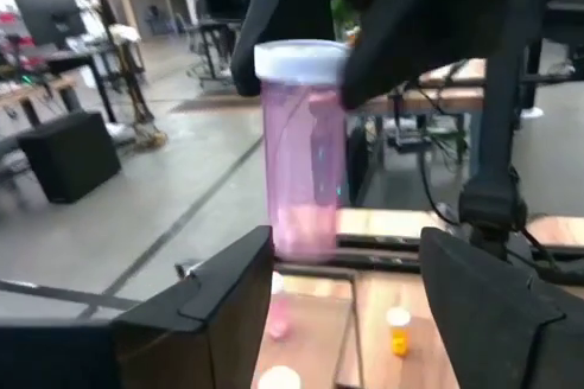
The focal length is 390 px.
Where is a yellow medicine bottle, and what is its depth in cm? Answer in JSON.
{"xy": [397, 316], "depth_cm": 47.8}
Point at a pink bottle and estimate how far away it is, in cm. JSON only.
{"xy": [299, 64], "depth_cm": 10.3}
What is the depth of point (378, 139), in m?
2.657
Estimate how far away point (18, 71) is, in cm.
309.0
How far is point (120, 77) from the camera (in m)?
3.861
